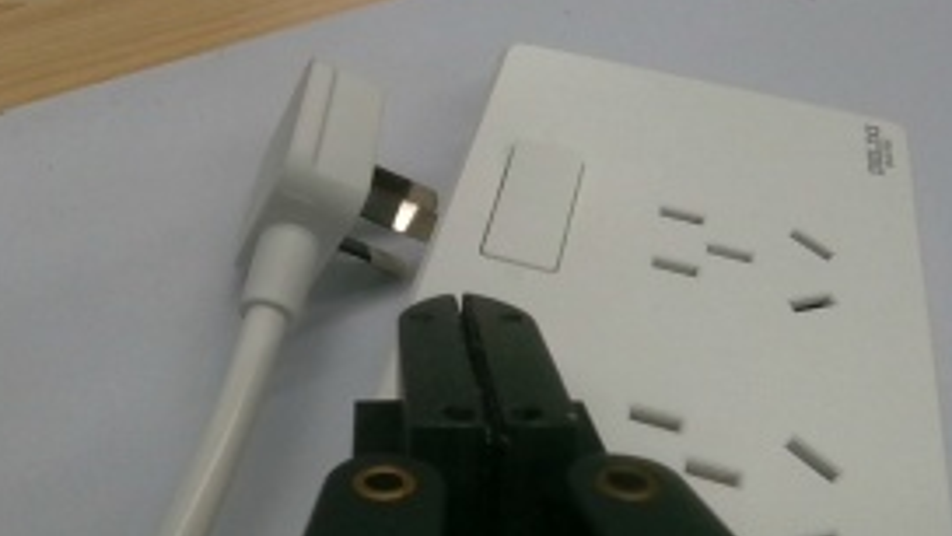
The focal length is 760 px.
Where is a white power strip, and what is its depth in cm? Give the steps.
Location: (761, 320)
Edge pixels: (420, 274), (934, 383)
Apparent size = √((934 − 420)² + (383 − 274)²) = 525 px
Actual size ≈ 8.5 cm
Depth = focal length × actual size / apparent size = 760 × 8.5 / 525 = 12.3 cm
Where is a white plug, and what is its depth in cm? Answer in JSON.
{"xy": [330, 162], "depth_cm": 13.4}
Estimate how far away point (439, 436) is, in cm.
7.7
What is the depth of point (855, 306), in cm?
12.9
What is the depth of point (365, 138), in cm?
14.1
